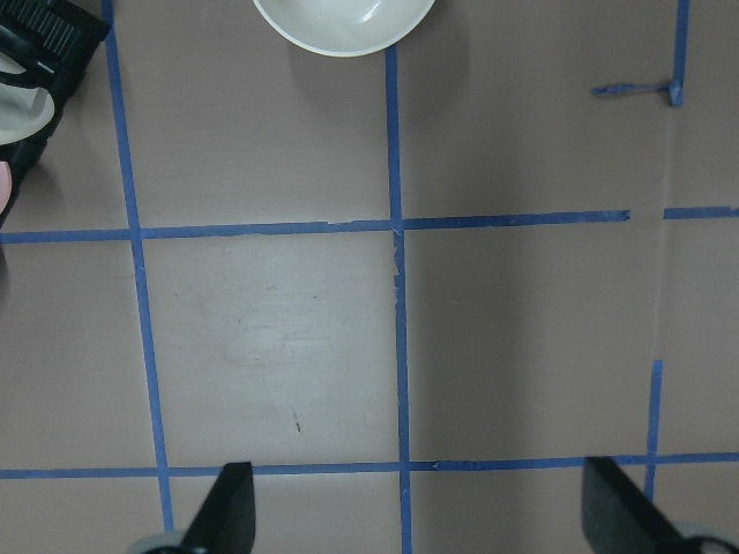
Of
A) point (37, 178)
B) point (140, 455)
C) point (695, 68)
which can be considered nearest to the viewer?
point (695, 68)

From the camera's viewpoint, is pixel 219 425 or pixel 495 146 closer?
pixel 495 146

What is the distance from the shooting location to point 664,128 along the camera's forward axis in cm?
46.2

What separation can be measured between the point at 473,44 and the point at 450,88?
0.131 feet

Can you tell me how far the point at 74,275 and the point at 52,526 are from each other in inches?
10.68

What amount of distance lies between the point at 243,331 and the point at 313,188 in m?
0.15

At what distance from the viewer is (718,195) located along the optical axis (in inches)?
18.56

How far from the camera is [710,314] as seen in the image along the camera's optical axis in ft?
1.61

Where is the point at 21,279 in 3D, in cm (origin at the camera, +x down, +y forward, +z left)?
(0.4, 50.0, 33.2)

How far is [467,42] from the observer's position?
452 mm

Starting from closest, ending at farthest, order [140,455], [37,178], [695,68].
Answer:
[695,68]
[37,178]
[140,455]

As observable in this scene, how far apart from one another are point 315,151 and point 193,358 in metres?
0.23

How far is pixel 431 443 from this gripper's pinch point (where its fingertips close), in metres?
0.38

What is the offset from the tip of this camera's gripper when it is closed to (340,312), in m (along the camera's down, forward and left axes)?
(-0.025, 0.339, 0.044)

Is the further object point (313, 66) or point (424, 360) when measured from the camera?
point (424, 360)

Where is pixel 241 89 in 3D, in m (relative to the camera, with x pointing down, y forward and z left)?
(-0.162, 0.463, 0.115)

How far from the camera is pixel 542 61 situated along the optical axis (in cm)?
45.4

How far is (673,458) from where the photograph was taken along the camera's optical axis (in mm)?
521

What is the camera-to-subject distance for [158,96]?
466mm

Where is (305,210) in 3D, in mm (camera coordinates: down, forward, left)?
(-59, 482, 62)

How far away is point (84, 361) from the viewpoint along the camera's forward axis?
515 millimetres

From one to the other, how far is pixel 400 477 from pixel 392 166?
303mm

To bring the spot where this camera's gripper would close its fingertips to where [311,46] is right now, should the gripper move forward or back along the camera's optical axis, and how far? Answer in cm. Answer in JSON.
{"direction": "forward", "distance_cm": 25.1}

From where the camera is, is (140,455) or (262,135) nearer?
(262,135)

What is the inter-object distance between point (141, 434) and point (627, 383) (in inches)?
18.69

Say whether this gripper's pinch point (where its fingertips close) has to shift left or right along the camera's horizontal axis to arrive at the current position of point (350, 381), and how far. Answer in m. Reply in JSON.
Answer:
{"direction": "left", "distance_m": 0.035}

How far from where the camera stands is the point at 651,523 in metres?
0.11
